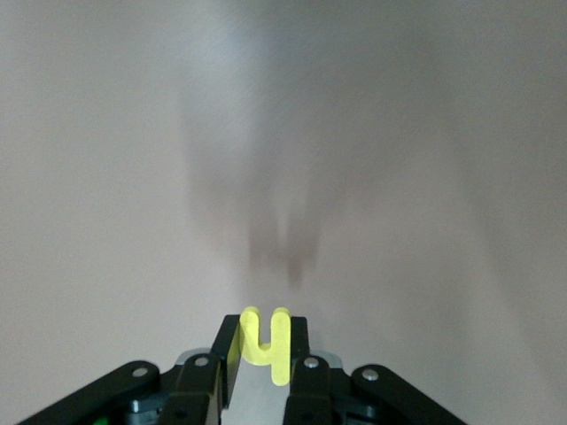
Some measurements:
<question>quick q: the point at (394,317) farther from cam than the point at (392,387)?
A) No
B) Yes</question>
<answer>B) Yes</answer>
<question>Is the separation between the point at (411,180) and the camera under 39 centimetres?
A) No
B) Yes</question>
<answer>B) Yes</answer>
<question>what is distance of the point at (487,131) to the camera
A) 18.0 centimetres
B) 35.5 centimetres
C) 9.2 centimetres</question>
<answer>A) 18.0 centimetres</answer>
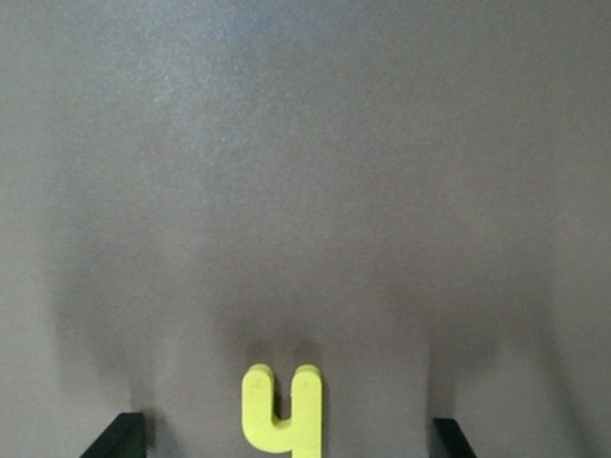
<question>Is the separation between the point at (214,296) and the camera under 40 centimetres?
A) No
B) Yes</question>
<answer>B) Yes</answer>
<question>what is distance of the point at (331,292) to the camera
A) 10.3 centimetres
B) 14.6 centimetres
C) 5.1 centimetres
D) 7.3 centimetres</question>
<answer>B) 14.6 centimetres</answer>
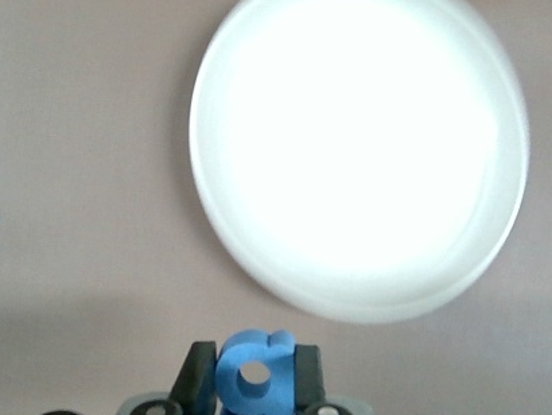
<question>Is the separation between the point at (525,390) and the camera under 20 centimetres?
A) Yes
B) No</question>
<answer>B) No</answer>
<question>what is distance of the point at (185,20) to the camera
A) 29.6 centimetres
B) 41.9 centimetres</question>
<answer>A) 29.6 centimetres</answer>
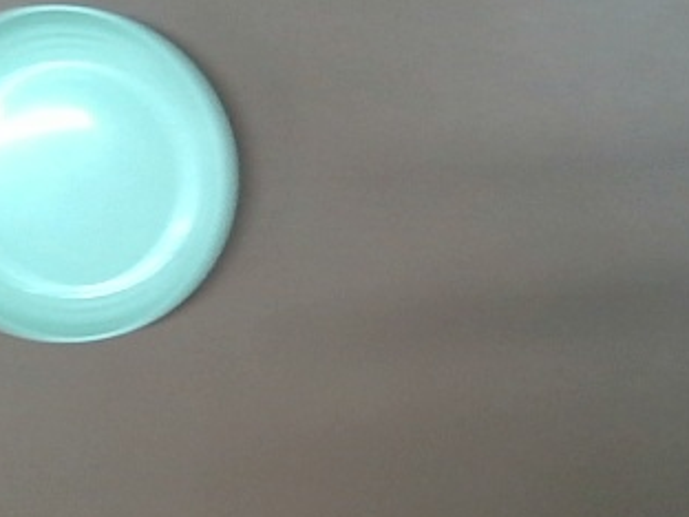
<question>Is the separation between the point at (12,29) and the camera under 70 centimetres?
A) Yes
B) No</question>
<answer>A) Yes</answer>
<question>what is distance of the point at (29,467) to the camera
A) 54.7 centimetres
B) 87.2 centimetres</question>
<answer>A) 54.7 centimetres</answer>
